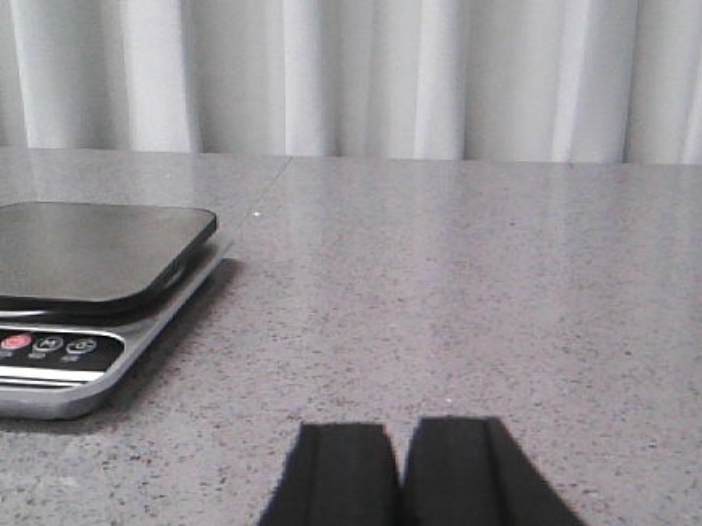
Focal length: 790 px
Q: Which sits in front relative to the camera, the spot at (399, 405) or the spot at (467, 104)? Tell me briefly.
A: I'd say the spot at (399, 405).
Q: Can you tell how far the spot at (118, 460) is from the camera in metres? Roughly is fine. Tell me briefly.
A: About 0.31 m.
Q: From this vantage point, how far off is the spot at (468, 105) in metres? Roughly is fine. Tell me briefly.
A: The depth is 0.78 m.
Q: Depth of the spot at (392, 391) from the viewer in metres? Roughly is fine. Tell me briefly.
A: Roughly 0.36 m.
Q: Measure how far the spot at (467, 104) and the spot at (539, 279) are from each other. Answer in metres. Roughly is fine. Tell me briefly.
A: About 0.34 m.
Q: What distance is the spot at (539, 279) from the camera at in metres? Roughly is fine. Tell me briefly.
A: 0.48 m from the camera.
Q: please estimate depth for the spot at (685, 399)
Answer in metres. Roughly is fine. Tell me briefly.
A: I'd estimate 0.35 m.
